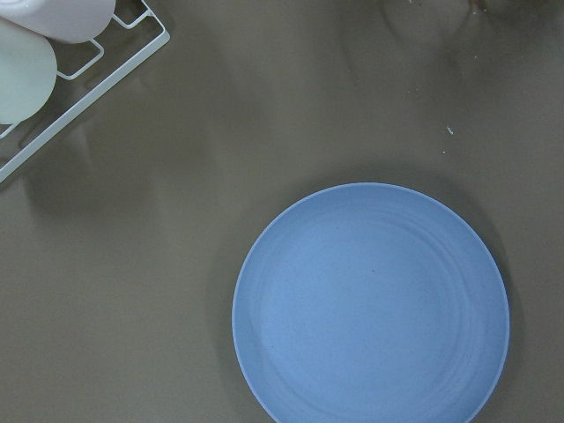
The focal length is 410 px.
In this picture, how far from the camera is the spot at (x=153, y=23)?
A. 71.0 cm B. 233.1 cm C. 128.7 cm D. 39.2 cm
D.

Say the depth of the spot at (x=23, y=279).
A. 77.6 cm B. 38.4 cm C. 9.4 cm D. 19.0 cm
B.

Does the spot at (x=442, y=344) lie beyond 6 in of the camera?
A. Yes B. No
A.

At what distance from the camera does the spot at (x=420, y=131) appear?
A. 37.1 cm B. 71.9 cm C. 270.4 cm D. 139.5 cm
A.

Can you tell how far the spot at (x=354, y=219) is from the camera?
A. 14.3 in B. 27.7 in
A.

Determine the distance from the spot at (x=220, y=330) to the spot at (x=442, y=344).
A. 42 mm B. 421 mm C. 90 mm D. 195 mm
D.

